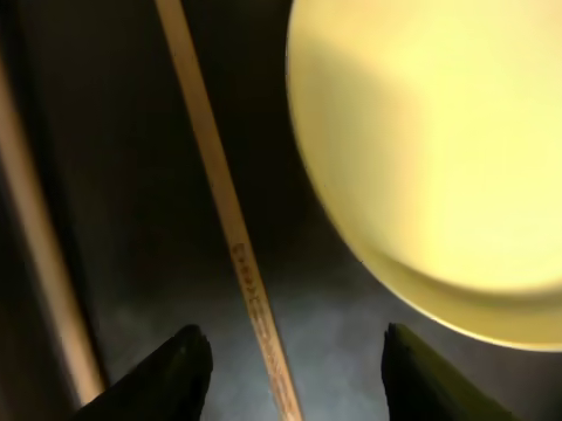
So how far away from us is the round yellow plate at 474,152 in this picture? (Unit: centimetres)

Depth: 15.2 cm.

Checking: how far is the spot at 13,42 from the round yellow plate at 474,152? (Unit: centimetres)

Roughly 17.9 cm in a straight line.

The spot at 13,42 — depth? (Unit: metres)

It's 0.136 m away.

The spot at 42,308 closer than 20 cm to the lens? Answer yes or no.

Yes.

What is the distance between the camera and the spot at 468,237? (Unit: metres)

Roughly 0.151 m.

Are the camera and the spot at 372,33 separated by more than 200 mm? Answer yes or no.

No.

